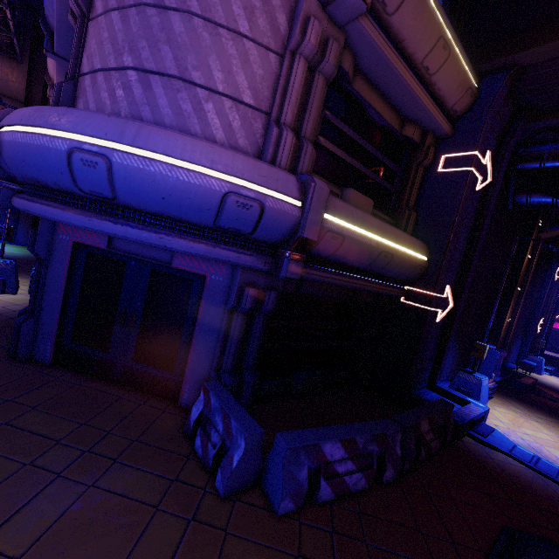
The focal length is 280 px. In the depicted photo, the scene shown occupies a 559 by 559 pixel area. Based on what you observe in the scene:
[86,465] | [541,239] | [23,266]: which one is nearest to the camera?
[86,465]

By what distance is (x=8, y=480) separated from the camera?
10.8 feet

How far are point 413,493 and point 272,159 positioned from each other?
6189mm

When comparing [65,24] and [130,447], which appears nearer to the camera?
[130,447]

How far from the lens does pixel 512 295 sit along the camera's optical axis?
519 inches

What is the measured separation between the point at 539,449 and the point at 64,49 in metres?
17.5

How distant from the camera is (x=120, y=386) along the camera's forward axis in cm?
564

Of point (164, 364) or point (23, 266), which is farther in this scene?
point (23, 266)

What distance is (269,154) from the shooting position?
486 centimetres

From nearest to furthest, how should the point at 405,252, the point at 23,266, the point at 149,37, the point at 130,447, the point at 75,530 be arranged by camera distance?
1. the point at 75,530
2. the point at 130,447
3. the point at 149,37
4. the point at 405,252
5. the point at 23,266

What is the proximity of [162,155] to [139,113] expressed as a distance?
4.91 ft

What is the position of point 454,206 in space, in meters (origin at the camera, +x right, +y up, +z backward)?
(4.71, 1.96, -7.52)

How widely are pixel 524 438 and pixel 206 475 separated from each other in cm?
902

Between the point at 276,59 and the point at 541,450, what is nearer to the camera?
the point at 276,59

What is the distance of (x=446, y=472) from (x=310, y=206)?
5.77m

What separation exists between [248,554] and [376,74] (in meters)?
8.54

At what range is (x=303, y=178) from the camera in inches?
183

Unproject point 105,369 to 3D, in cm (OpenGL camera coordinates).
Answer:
(-355, -183, -570)

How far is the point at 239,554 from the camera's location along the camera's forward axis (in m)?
3.12

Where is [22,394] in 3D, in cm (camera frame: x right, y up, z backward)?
(-437, -195, -475)

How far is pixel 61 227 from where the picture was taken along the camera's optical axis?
553 centimetres

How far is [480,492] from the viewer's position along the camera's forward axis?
516 centimetres

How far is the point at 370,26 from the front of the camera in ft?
16.7
